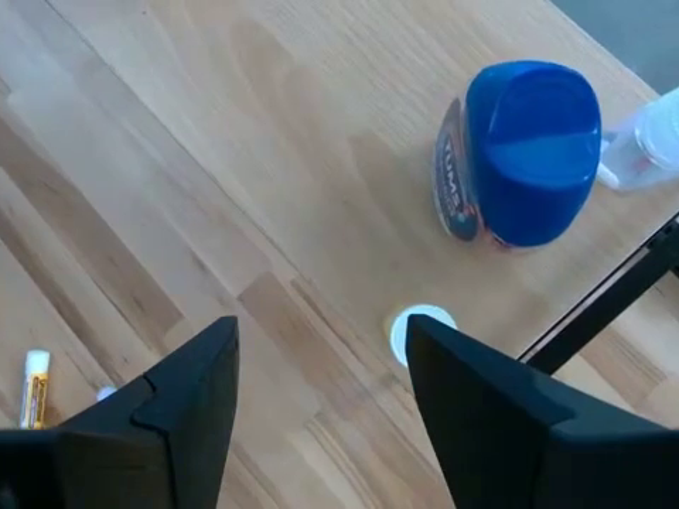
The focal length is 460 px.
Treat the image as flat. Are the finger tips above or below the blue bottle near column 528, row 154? below
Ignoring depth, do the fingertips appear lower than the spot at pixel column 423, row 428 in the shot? no
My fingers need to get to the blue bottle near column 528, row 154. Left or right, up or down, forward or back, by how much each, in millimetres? 69 mm right / 34 mm up / 57 mm forward
